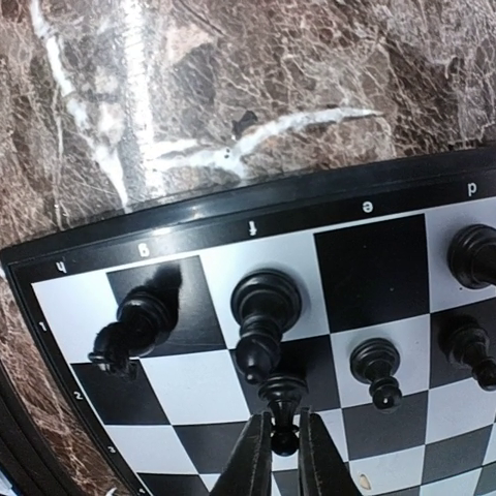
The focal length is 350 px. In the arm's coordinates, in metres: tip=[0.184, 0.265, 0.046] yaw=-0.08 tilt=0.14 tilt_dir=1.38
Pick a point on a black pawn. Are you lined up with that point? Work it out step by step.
Black pawn: at (374, 357)
Spot straight below the gripper: (285, 428)
Error right in the image ≈ 0.027 m
Error up in the image ≈ 0.017 m
Image right, in the arm's axes = (cos(yaw), sin(yaw)) = (cos(-0.08), sin(-0.08)) = (0.997, -0.080)
Image up, in the arm's axes = (-sin(yaw), cos(yaw)) = (0.080, 0.997)
Move = error right × image right + error up × image up = 0.027 × (0.997, -0.080) + 0.017 × (0.080, 0.997) = (0.028, 0.015) m
Target = tip + move = (0.184, 0.265) + (0.028, 0.015) = (0.212, 0.280) m
Length of the move = √(0.028² + 0.015²) = 0.032 m
Lined up (within 0.02 m)? 0.032 ≥ 0.02, so no
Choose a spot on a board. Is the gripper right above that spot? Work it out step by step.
Board: at (361, 235)
Spot straight below the gripper: (285, 428)
Error right in the image ≈ 0.022 m
Error up in the image ≈ 0.053 m
Image right, in the arm's axes = (cos(yaw), sin(yaw)) = (cos(-0.08), sin(-0.08)) = (0.997, -0.080)
Image up, in the arm's axes = (-sin(yaw), cos(yaw)) = (0.080, 0.997)
Move = error right × image right + error up × image up = 0.022 × (0.997, -0.080) + 0.053 × (0.080, 0.997) = (0.026, 0.051) m
Target = tip + move = (0.184, 0.265) + (0.026, 0.051) = (0.210, 0.316) m
Length of the move = √(0.026² + 0.051²) = 0.057 m
Lined up (within 0.02 m)? 0.057 ≥ 0.02, so no
